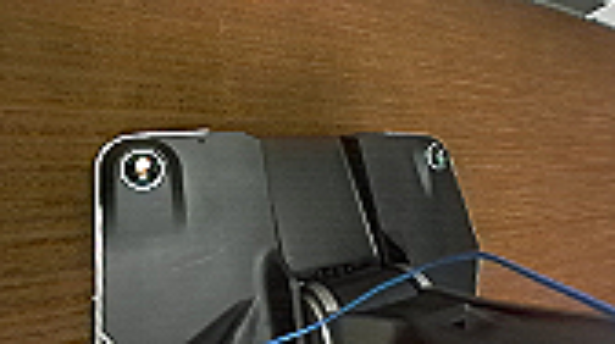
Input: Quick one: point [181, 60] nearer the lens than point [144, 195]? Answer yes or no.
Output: no
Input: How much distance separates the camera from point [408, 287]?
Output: Depth: 45.1 cm.
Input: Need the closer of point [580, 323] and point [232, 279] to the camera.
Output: Point [580, 323] is in front.
